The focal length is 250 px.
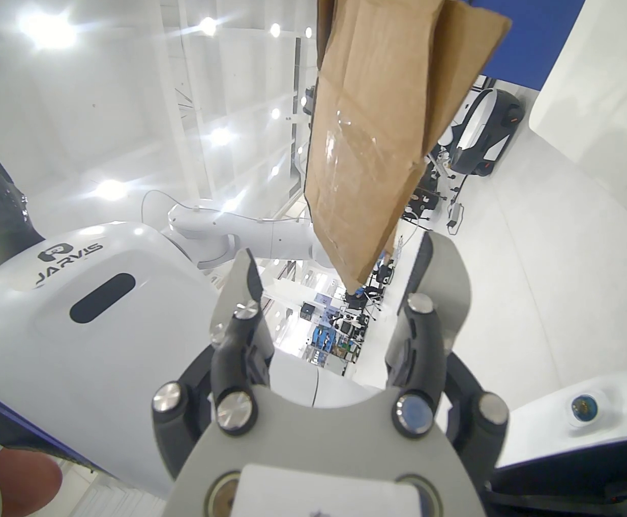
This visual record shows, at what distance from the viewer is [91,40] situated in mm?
2420

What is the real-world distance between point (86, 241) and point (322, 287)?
19.754ft

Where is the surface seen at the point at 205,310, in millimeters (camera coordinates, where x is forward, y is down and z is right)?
(325, 67, -139)

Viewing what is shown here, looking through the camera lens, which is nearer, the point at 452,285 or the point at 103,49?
the point at 452,285

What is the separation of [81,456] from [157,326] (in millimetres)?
147

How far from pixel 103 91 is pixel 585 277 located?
4633 mm

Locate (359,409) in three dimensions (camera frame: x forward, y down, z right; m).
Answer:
(0.060, 0.037, 0.012)

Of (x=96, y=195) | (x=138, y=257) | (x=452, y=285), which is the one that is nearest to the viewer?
(x=452, y=285)

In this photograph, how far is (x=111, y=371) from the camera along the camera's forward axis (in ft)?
0.781

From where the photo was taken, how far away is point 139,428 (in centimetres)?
23.6

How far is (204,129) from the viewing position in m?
4.124

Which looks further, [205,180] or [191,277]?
[205,180]

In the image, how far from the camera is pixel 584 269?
2.504ft

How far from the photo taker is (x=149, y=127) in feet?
11.239

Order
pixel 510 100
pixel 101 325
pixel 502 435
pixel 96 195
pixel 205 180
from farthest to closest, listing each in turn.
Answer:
pixel 205 180 → pixel 96 195 → pixel 510 100 → pixel 101 325 → pixel 502 435

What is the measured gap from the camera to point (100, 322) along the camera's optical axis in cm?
25.1

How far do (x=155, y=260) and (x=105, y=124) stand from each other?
406.6 cm

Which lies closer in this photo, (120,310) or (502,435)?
(502,435)

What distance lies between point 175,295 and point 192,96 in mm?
4807

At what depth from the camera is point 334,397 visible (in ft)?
1.056

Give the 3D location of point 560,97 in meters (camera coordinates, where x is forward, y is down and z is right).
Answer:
(0.325, -0.249, 0.385)

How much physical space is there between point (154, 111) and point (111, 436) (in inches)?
174.59

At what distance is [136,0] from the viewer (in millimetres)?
2543
